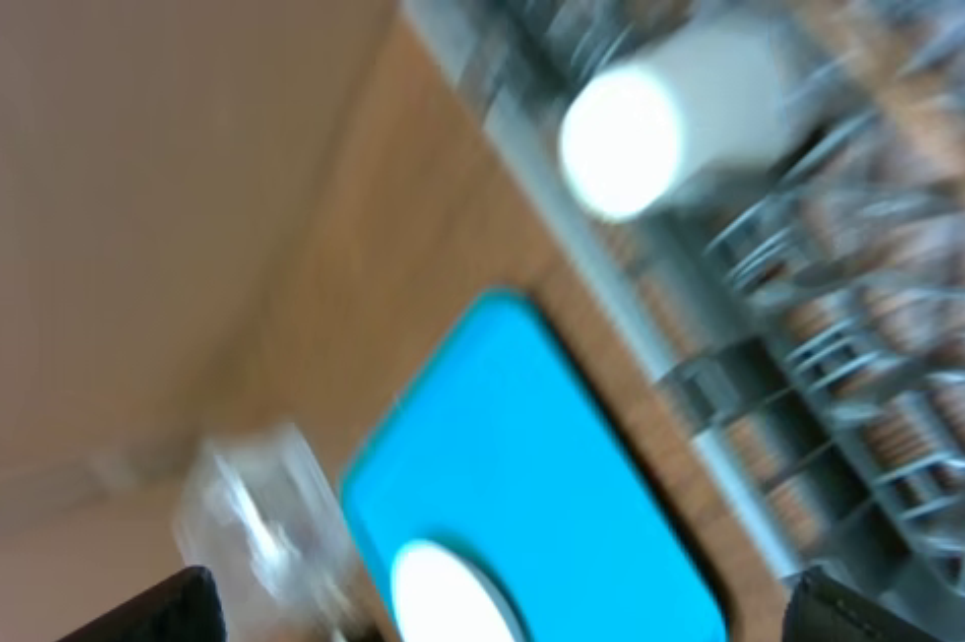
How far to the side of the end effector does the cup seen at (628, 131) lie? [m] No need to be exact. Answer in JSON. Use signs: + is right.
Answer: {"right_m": 0.05}
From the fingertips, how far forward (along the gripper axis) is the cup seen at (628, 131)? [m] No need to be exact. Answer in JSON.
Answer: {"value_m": 0.21}
